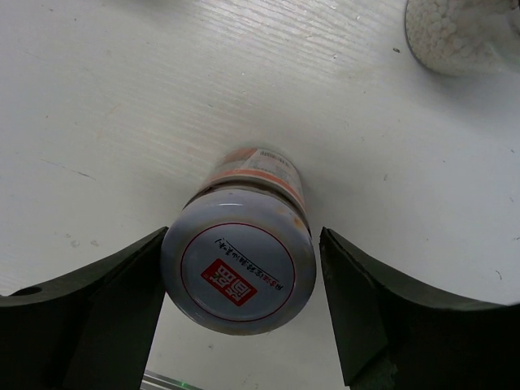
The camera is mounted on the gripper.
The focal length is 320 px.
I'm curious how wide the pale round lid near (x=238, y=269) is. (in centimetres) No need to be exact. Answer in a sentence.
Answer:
Side to side, the width of the pale round lid near (x=238, y=269) is about 6 cm.
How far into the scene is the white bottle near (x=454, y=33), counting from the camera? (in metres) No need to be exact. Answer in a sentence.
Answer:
The white bottle near (x=454, y=33) lies at roughly 0.14 m from the camera.
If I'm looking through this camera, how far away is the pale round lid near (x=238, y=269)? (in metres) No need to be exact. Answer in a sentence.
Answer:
The pale round lid near (x=238, y=269) has a depth from the camera of 0.12 m.
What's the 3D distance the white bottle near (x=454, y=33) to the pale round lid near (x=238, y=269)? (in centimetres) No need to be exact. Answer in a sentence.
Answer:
The straight-line distance between the white bottle near (x=454, y=33) and the pale round lid near (x=238, y=269) is 14 cm.
